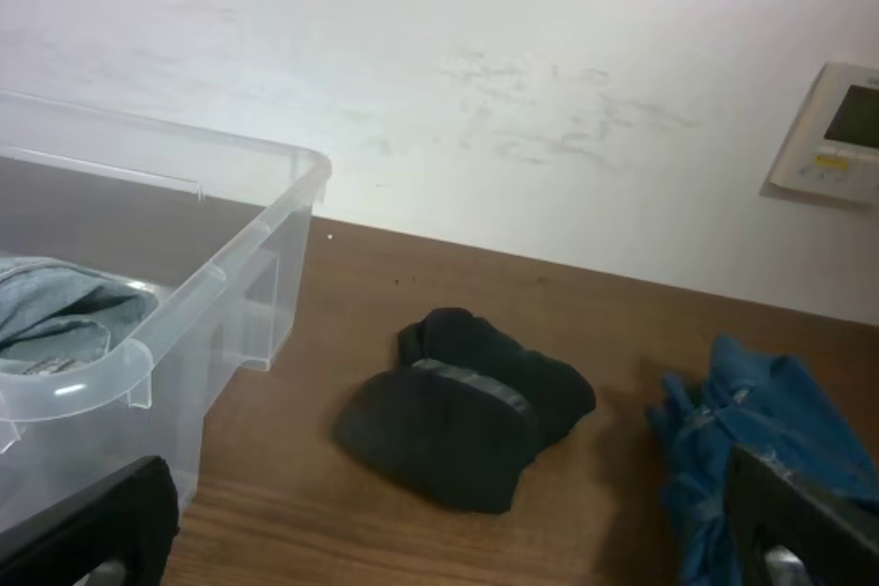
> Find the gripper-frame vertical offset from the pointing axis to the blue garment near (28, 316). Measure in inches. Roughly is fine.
down by 3
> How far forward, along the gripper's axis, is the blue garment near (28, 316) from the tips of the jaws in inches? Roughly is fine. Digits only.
9
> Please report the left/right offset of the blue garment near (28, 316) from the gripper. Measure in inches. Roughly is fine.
left by 10
